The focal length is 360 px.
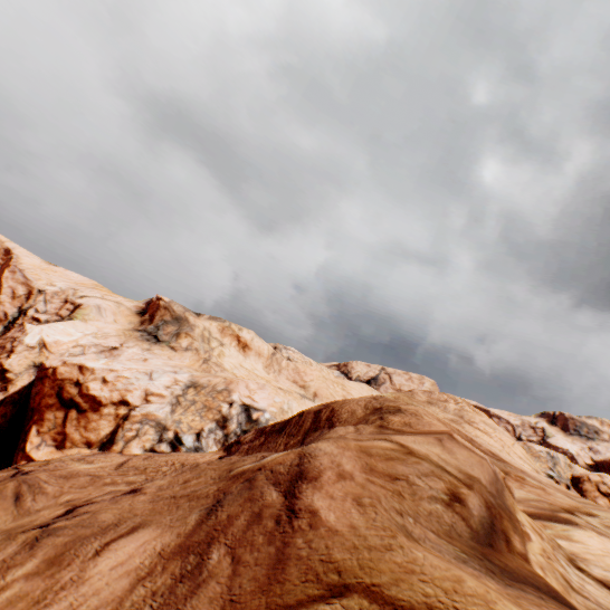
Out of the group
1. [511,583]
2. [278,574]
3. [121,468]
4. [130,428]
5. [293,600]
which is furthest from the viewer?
[130,428]

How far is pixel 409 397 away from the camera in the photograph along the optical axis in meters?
16.1

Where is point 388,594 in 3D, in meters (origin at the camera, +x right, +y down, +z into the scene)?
(0.81, 2.87, 3.65)

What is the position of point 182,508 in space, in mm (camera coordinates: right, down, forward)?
(-2085, 3467, 6114)

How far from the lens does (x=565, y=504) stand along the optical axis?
837 centimetres

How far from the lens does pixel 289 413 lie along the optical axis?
88.6 ft

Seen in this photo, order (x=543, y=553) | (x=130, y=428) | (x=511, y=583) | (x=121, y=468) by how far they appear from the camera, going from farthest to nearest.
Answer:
(x=130, y=428) > (x=121, y=468) > (x=543, y=553) > (x=511, y=583)

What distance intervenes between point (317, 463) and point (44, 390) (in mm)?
23626

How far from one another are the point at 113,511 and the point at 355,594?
14.6ft

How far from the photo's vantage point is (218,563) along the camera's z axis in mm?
4680

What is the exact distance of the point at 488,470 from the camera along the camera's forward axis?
24.6ft

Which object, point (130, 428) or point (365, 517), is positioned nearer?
point (365, 517)

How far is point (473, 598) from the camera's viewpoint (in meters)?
3.57

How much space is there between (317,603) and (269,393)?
24993mm

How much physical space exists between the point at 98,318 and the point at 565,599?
3803 centimetres

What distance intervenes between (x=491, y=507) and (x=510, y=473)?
3871 mm

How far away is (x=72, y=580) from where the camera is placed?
14.2 ft

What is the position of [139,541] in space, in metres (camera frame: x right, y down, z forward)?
(-2.34, 3.33, 5.07)

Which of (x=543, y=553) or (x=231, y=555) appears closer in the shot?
(x=231, y=555)

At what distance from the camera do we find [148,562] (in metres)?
4.73

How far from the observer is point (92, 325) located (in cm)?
3300

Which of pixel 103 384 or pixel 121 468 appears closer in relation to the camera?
pixel 121 468

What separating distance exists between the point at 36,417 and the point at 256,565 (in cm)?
2481
